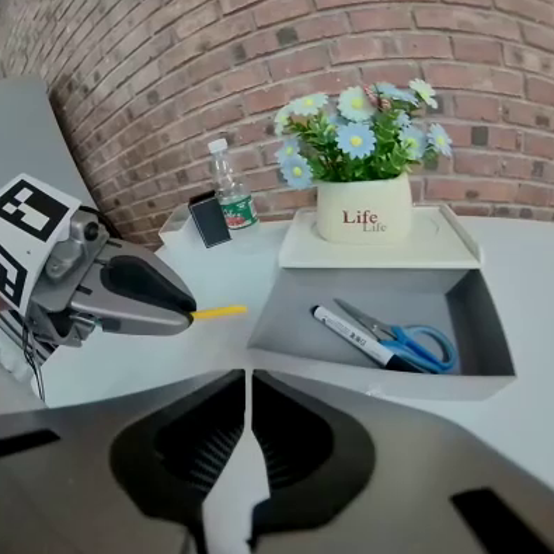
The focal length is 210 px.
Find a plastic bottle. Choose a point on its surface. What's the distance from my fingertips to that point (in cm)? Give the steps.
Where the fingertips would meet: at (239, 370), depth ≈ 10.7 cm
Plastic bottle: at (237, 205), depth ≈ 38.3 cm
Ahead = object depth − fingertip depth = 38.3 − 10.7 = 27.6 cm
Right of the fingertips ≈ -2.1 cm
Down from the fingertips ≈ -17.4 cm
Distance = √(ahead² + right² + down²) = √(27.6² + (-2.1)² + (-17.4)²) = 32.7 cm
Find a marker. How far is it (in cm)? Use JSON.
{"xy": [349, 331], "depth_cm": 21.2}
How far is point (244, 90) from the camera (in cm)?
38.1
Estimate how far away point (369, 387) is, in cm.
16.6
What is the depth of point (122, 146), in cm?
57.2
